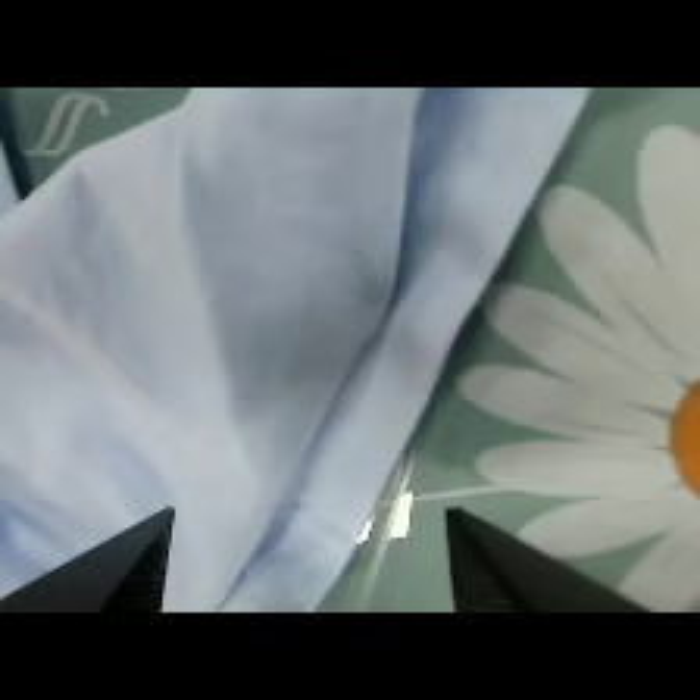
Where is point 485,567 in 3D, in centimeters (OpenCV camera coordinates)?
(4.2, 4.1, 16.6)

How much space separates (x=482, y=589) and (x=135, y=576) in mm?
81

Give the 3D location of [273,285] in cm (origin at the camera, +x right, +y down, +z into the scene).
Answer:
(-0.8, -2.6, 17.9)

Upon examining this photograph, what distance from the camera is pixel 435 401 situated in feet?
0.589

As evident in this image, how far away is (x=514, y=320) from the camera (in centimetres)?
15.9

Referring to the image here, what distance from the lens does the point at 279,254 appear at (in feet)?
0.568

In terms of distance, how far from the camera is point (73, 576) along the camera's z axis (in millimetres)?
146

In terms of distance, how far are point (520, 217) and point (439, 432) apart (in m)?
0.062

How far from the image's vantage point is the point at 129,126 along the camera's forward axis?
0.573 ft

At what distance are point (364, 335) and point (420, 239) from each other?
0.100ft

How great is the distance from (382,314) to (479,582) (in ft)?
0.223

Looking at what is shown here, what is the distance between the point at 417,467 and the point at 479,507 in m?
0.020

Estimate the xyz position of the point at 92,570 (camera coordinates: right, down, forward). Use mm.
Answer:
(-44, 38, 149)

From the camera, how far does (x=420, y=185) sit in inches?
5.90

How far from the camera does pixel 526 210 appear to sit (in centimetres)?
14.3

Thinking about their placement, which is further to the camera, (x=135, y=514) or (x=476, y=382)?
(x=135, y=514)

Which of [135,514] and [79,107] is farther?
[135,514]

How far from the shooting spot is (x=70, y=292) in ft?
0.699

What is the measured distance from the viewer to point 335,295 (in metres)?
0.173

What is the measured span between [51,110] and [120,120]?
22 millimetres
